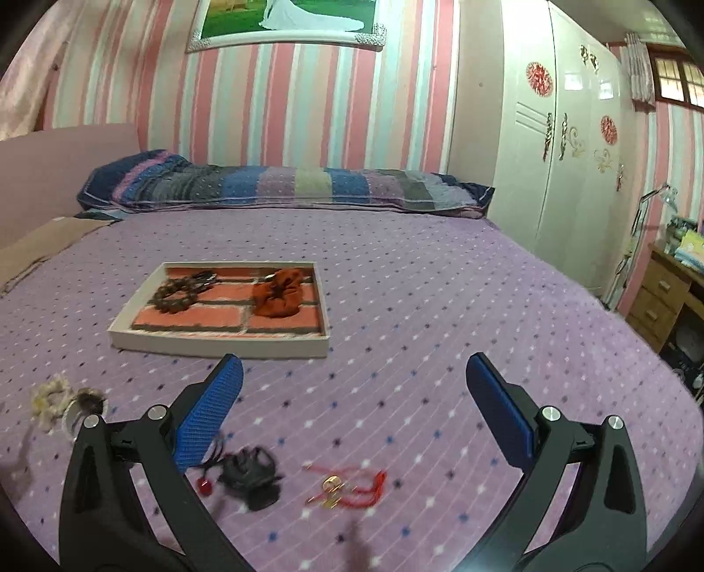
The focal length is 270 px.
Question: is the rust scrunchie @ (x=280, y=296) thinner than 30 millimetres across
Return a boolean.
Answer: False

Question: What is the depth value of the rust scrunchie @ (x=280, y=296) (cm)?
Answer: 43.5 centimetres

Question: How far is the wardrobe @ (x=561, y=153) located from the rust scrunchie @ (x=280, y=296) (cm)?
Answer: 169.6 centimetres

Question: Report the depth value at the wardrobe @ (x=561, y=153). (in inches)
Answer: 43.7 inches

